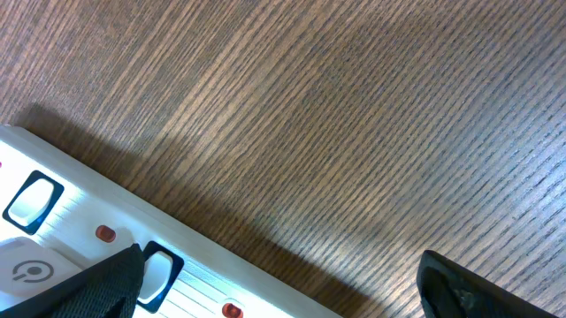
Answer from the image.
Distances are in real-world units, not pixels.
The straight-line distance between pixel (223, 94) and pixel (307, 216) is 6.0 centimetres.
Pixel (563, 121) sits 9.6 centimetres from the camera.
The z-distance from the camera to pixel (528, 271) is 10.2 centimetres.
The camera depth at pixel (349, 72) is 10.6 centimetres.
